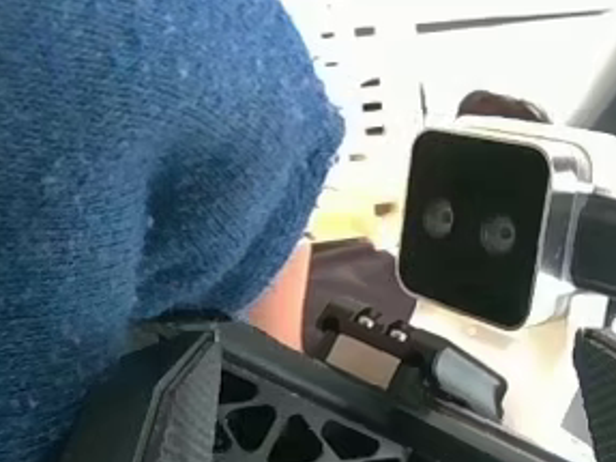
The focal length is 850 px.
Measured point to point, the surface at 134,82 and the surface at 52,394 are 0.03 m apart.
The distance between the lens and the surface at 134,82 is 0.08 m.
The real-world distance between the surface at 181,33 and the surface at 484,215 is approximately 0.10 m.
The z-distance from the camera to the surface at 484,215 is 0.17 m.
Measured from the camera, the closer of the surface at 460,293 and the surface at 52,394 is the surface at 52,394.
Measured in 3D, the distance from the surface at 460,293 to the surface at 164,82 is 0.11 m.
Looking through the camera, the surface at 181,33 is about 0.08 m away.
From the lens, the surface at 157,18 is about 0.08 m away.
